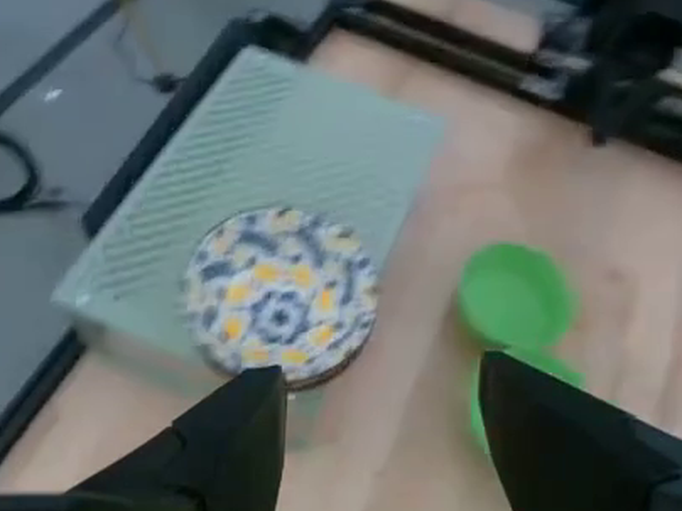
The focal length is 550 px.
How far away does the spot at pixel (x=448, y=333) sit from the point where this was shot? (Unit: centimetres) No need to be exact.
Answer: I'd say 58 centimetres.
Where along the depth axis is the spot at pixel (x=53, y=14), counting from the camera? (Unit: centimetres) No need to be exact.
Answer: It's roughly 203 centimetres from the lens.
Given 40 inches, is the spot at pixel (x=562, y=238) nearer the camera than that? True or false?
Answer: true
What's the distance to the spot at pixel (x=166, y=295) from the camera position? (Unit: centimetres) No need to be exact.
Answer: 41 centimetres from the camera.
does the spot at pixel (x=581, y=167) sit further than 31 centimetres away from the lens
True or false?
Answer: true
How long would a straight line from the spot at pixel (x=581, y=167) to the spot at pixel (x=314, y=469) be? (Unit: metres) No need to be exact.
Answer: It comes to 0.51 metres.
